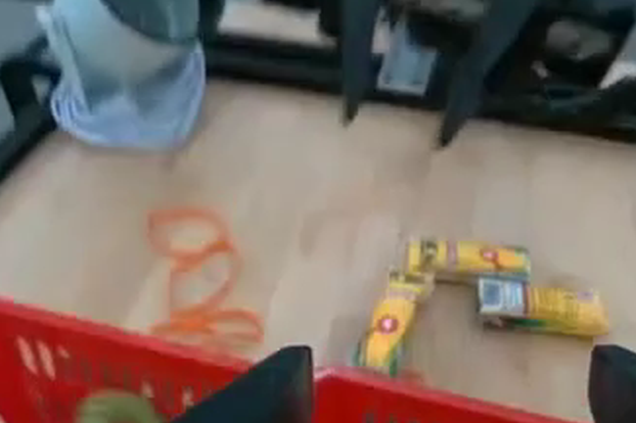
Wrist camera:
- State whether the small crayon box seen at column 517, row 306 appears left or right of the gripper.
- right
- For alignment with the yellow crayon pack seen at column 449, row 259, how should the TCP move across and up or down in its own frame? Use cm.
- right: 2.9 centimeters and down: 11.0 centimeters
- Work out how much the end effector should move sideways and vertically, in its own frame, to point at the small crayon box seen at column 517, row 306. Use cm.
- right: 7.5 centimeters and down: 13.2 centimeters
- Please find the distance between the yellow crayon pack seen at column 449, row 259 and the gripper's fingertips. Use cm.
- 36.7 centimeters
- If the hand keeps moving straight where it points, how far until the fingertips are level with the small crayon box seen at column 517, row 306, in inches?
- 12.3 inches
